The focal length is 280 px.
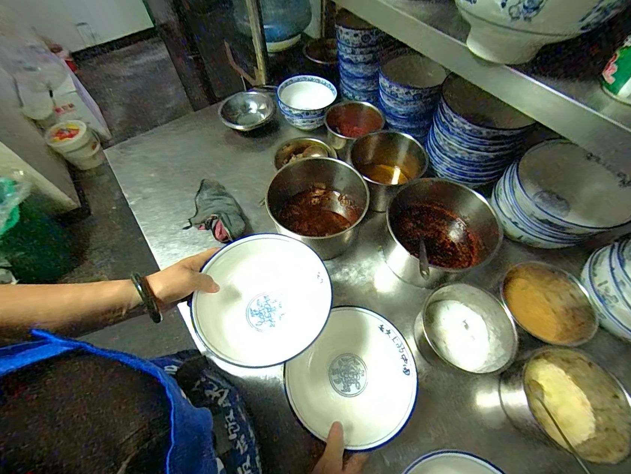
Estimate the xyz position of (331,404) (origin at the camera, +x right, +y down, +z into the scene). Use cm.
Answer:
(2.7, 27.7, 47.0)

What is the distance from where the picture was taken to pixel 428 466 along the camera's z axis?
1.322 ft

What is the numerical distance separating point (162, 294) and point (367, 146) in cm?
55.5

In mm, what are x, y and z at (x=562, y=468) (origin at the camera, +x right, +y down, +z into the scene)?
(438, 411, 505)

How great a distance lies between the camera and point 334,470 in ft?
1.172

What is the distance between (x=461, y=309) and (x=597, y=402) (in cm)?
22.9

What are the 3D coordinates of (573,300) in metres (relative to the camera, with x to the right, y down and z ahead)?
(0.473, 0.117, 0.522)

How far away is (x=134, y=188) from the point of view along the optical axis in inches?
29.28

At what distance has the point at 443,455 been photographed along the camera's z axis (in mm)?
382

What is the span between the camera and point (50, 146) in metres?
1.736

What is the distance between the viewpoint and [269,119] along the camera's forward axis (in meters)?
0.854

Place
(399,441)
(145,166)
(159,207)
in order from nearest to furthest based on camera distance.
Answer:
1. (399,441)
2. (159,207)
3. (145,166)

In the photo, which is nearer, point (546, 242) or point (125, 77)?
point (546, 242)

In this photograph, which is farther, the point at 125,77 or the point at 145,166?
the point at 125,77

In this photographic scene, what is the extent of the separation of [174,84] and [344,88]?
1.869m

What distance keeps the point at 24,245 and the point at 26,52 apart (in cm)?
146.6

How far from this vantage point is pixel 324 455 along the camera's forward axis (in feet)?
1.215

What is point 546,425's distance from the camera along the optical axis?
0.457 metres

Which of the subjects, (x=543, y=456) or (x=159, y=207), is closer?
(x=543, y=456)

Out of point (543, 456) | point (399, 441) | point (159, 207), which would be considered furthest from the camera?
point (159, 207)

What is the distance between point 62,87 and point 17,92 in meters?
0.216

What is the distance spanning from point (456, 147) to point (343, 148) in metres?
0.280

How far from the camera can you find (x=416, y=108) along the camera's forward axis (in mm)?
660
